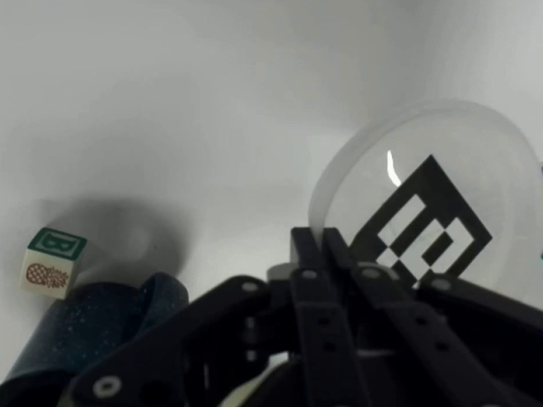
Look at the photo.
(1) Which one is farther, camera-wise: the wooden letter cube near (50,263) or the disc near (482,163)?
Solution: the wooden letter cube
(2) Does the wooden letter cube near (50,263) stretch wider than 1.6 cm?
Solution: yes
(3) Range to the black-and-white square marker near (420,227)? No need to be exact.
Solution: 19 cm
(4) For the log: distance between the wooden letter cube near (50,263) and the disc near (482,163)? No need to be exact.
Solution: 24 cm
